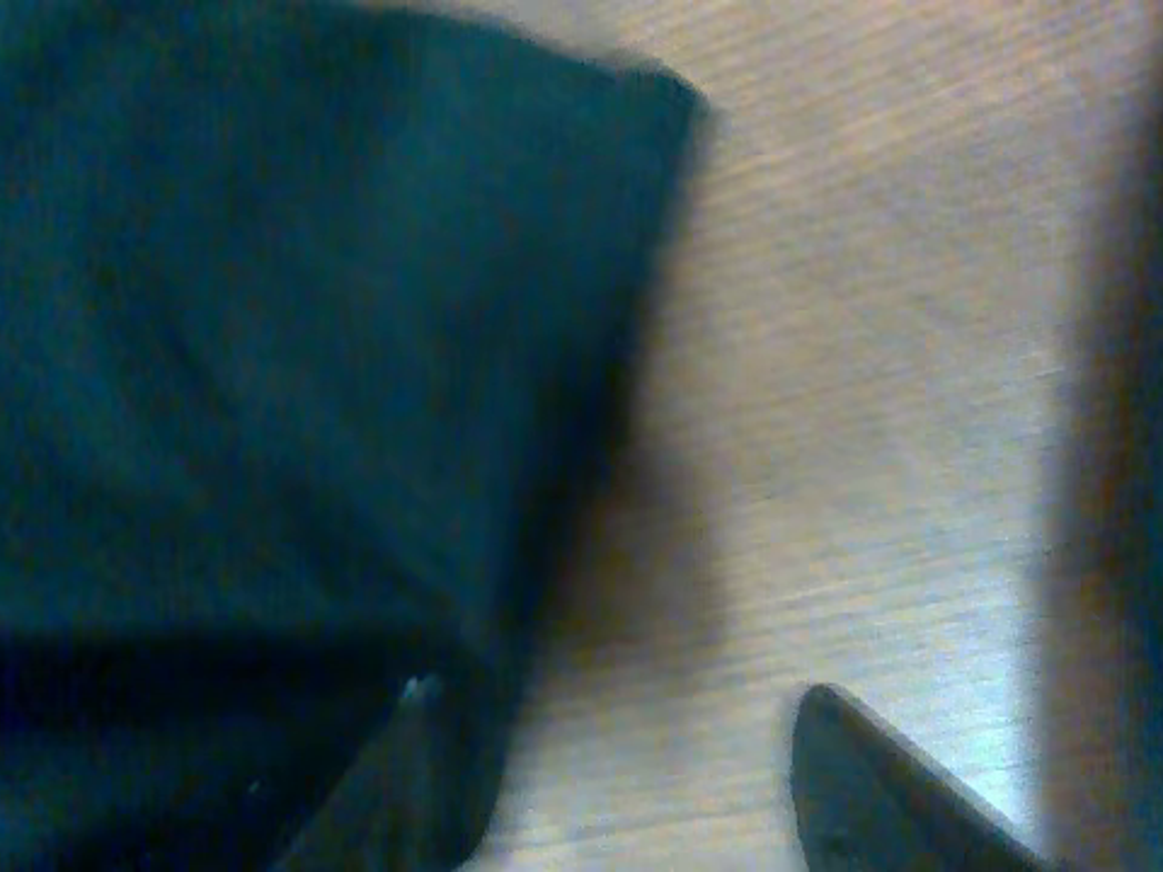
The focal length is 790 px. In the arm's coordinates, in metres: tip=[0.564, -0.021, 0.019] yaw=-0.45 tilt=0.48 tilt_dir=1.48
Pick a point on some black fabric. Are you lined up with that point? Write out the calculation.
Black fabric: pixel (204, 316)
Spot straight below the gripper: (639, 661)
Gap right in the image ≈ -0.073 m
Gap up in the image ≈ 0.055 m
Image right, in the arm's axes = (cos(yaw), sin(yaw)) = (cos(-0.45), sin(-0.45)) = (0.900, -0.435)
Image up, in the arm's axes = (-sin(yaw), cos(yaw)) = (0.435, 0.900)
Move = gap right × image right + gap up × image up = -0.073 × (0.900, -0.435) + 0.055 × (0.435, 0.900) = (-0.042, 0.081) m
Goal = tip + move = (0.564, -0.021) + (-0.042, 0.081) = (0.522, 0.060) m
Distance to move = √((-0.042)² + 0.081²) = 0.091 m
Lined up (within 0.02 m)? 0.091 ≥ 0.02, so no
